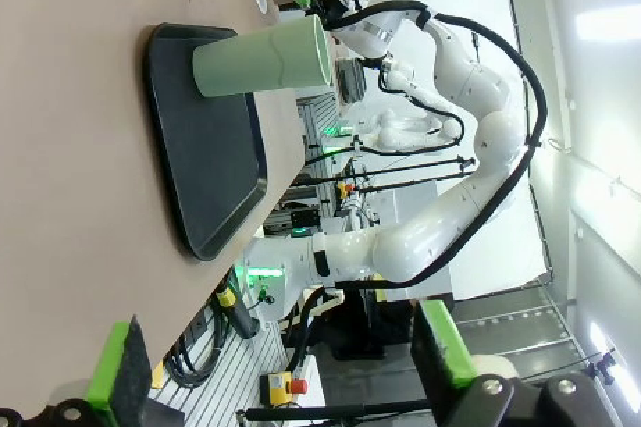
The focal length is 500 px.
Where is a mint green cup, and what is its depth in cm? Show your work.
Position in the image: (282, 56)
Endpoints: (258, 32), (264, 89)
Apparent size = √((264 - 258)² + (89 - 32)²) = 57 px
Real size ≈ 6.6 cm
Distance from the camera = focal length × real size / apparent size = 500 × 6.6 / 57 = 57.9 cm
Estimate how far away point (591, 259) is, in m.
3.585
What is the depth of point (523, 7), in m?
3.916
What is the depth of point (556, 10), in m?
3.770
